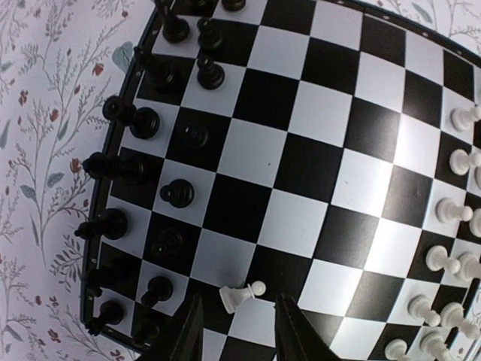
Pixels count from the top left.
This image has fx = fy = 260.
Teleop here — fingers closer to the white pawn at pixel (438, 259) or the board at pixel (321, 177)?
the board
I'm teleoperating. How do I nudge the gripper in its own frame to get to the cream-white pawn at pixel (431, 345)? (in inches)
right: 5.3 inches; down: 2.7 inches; back: 0.3 inches
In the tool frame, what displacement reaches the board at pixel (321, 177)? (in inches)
right: 1.7 inches; up: 1.2 inches; forward: 2.3 inches
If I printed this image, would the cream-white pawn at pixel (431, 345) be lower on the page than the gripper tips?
yes
